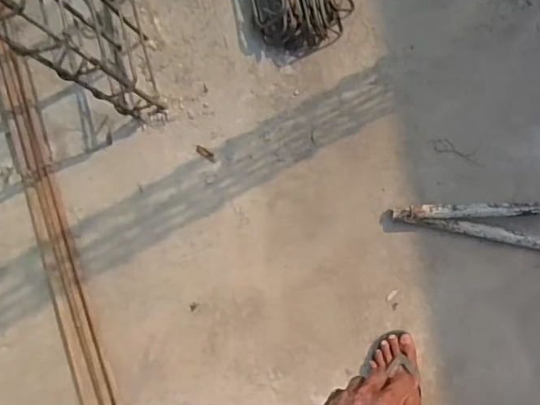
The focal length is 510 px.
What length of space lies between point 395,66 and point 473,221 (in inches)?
16.69

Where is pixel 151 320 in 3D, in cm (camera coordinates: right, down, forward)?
(-25.2, 26.4, 126.5)

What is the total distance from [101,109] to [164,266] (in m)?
0.440

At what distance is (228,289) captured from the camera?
1227 mm

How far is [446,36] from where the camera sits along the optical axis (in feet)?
3.903

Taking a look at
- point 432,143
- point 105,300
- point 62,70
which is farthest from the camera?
point 105,300

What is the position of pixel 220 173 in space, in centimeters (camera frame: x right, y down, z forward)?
(-10.7, -7.2, 127.5)

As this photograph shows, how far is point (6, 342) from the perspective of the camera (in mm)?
1319

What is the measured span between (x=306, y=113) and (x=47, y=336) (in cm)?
78.4

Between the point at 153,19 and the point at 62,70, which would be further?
the point at 153,19

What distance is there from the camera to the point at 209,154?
1283 mm

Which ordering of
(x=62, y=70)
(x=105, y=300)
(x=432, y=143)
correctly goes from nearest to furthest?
(x=62, y=70), (x=432, y=143), (x=105, y=300)

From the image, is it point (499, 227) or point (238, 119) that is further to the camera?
point (238, 119)

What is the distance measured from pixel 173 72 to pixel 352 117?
460mm

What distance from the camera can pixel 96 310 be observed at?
4.225ft

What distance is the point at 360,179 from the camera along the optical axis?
119.8 cm

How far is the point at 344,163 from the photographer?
121.1 centimetres

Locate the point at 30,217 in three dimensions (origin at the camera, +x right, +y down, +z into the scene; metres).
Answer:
(-0.544, 0.030, 1.365)

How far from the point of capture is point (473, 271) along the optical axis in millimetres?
1093

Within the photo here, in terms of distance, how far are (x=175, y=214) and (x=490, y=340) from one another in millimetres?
783

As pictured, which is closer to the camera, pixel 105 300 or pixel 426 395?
pixel 426 395

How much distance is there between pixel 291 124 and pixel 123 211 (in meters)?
0.443

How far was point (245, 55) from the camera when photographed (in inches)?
51.02
